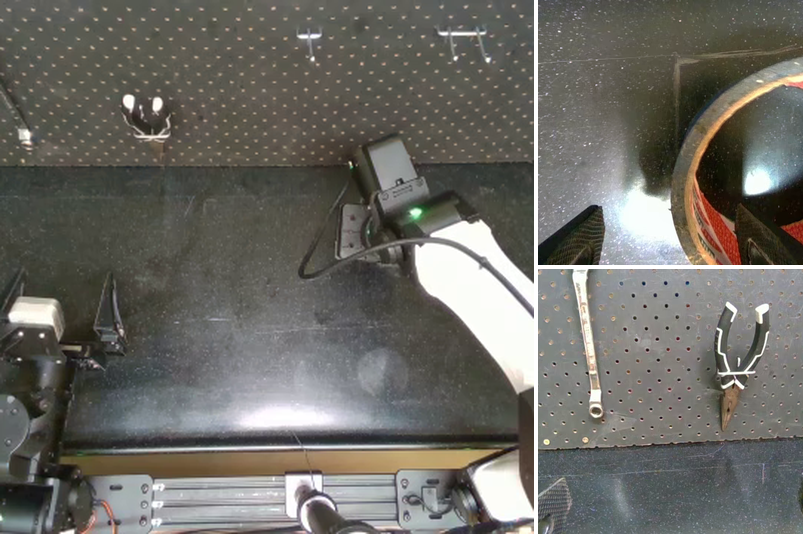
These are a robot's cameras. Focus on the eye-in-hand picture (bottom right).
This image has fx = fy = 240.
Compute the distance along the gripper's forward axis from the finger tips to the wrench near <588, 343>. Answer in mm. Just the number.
207

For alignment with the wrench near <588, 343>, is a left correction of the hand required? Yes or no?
Yes.

